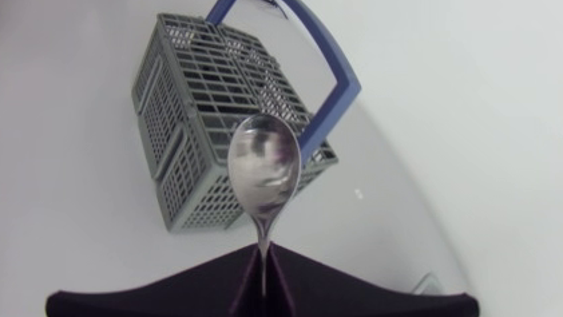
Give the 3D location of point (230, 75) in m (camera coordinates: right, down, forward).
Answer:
(-0.050, -0.082, 0.291)

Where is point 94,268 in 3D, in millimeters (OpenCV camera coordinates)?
(-160, 93, 213)

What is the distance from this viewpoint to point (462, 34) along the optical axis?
610 mm

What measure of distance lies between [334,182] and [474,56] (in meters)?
0.48

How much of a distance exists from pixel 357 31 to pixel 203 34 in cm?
64.0

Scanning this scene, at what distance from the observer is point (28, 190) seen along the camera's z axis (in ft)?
0.69

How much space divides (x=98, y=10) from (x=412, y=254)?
74.6cm

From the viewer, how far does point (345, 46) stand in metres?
0.86

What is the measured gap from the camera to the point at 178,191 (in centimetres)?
25.8

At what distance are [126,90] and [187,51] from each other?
137 mm

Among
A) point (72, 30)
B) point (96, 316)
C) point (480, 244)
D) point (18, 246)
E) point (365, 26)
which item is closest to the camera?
point (96, 316)

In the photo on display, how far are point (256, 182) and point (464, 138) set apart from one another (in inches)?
26.87

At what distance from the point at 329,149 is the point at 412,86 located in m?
0.54

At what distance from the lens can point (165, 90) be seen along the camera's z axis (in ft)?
0.92

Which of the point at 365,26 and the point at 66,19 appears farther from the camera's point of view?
the point at 365,26

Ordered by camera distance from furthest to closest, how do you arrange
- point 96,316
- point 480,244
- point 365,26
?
point 365,26 → point 480,244 → point 96,316

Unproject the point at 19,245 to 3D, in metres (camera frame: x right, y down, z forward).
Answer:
(-0.221, 0.072, 0.178)

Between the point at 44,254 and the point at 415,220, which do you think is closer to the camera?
the point at 44,254

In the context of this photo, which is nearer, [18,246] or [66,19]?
[18,246]

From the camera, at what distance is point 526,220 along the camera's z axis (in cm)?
51.5

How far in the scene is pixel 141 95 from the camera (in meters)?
0.33

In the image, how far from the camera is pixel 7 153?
0.21 metres

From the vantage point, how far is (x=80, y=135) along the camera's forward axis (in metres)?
0.28
